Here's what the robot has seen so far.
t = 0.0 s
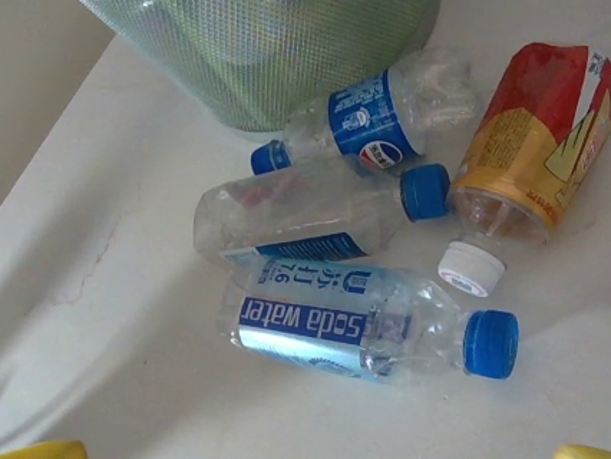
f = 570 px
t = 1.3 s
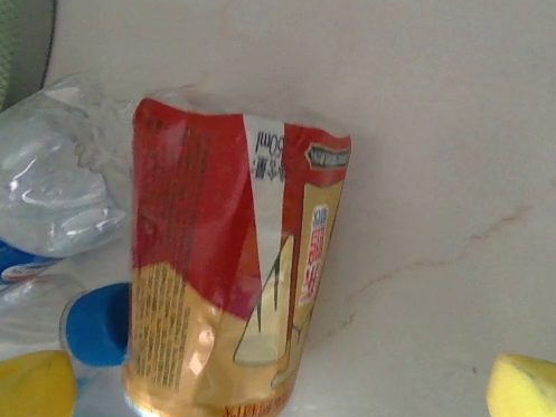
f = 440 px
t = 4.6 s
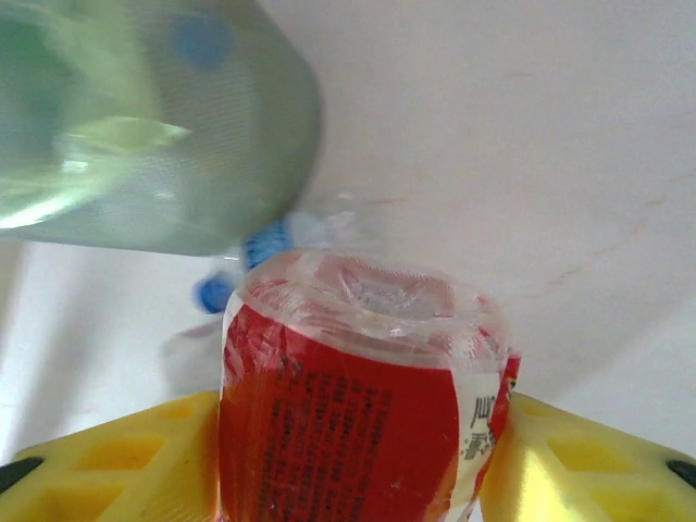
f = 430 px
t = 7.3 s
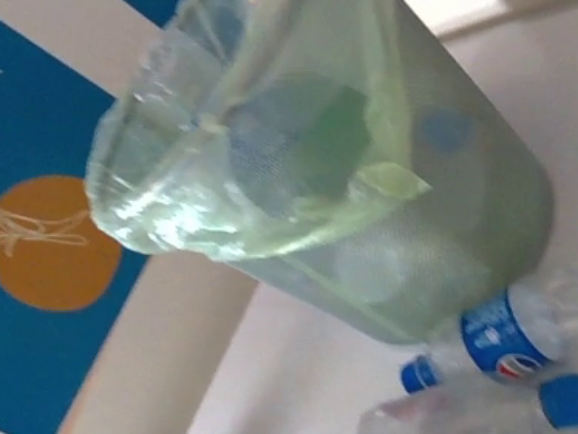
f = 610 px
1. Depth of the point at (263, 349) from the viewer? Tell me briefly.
It's 69.8 cm away.
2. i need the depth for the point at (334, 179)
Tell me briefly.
About 34.7 cm.
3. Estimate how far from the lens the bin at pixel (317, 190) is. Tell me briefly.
That's 34.6 cm.
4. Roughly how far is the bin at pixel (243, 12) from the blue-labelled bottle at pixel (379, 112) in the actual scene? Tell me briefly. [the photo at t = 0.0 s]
Straight line: 9.6 cm.
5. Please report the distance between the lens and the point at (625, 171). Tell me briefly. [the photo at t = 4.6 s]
Roughly 25.1 cm from the viewpoint.
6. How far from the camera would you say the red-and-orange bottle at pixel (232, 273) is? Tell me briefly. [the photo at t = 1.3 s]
11.0 cm.
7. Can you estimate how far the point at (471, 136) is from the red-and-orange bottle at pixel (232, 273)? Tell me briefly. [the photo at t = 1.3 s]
About 8.6 cm.
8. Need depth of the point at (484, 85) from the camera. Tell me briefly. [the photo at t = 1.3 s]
It's roughly 13.4 cm from the lens.
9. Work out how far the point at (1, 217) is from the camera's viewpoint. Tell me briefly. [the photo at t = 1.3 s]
Roughly 14.5 cm from the viewpoint.
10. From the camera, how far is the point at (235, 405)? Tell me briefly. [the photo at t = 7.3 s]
Maybe 67.9 cm.
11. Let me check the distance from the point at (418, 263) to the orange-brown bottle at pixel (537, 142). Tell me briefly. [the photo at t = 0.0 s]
Roughly 10.0 cm.
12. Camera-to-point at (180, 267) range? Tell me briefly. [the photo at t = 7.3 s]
It's about 78.9 cm away.
